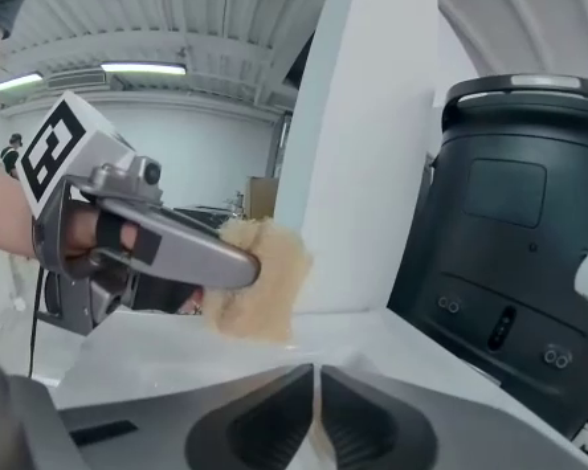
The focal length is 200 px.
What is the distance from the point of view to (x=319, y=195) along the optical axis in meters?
0.31

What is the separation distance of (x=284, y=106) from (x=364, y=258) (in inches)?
147.93

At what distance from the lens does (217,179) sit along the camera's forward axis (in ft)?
12.08

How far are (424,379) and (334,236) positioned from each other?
0.846 feet

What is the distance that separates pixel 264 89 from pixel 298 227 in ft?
11.32

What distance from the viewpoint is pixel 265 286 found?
138 millimetres

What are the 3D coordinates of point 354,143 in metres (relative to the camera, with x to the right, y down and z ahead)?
(0.095, -0.154, 0.314)

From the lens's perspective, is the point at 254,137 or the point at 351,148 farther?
the point at 254,137

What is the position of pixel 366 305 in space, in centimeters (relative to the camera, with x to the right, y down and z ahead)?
(15.1, 14.6, 38.4)

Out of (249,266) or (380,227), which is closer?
(249,266)

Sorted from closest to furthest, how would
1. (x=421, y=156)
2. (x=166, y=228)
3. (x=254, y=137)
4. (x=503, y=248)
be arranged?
(x=166, y=228)
(x=503, y=248)
(x=421, y=156)
(x=254, y=137)

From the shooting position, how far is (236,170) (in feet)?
12.27

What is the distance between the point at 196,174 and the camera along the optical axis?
358.8 cm

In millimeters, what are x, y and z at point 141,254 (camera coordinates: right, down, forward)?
(-93, 9, 108)

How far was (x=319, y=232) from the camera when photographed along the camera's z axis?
324 mm

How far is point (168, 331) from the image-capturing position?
0.800 ft

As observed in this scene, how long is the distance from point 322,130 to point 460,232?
1.084 ft

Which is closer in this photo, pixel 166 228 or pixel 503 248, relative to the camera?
pixel 166 228

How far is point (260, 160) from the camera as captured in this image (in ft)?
12.49

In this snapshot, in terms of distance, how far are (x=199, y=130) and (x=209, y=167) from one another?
2.473 feet

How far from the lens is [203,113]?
3.49 m

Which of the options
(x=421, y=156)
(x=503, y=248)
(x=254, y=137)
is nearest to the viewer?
(x=503, y=248)

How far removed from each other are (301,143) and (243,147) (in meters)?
3.78
